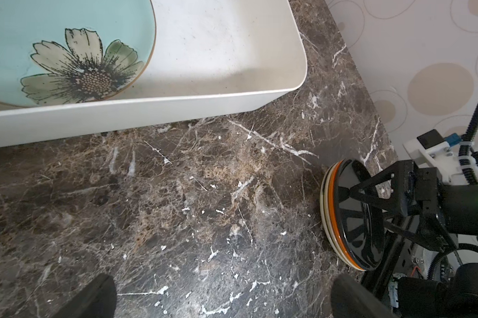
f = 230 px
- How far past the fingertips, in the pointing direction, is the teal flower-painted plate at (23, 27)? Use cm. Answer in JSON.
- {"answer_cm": 15.7}
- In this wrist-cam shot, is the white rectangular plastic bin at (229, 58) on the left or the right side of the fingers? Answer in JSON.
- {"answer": "right"}
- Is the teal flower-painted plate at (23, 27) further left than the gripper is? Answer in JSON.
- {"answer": true}
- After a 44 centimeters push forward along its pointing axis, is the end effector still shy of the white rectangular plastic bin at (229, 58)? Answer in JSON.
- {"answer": false}
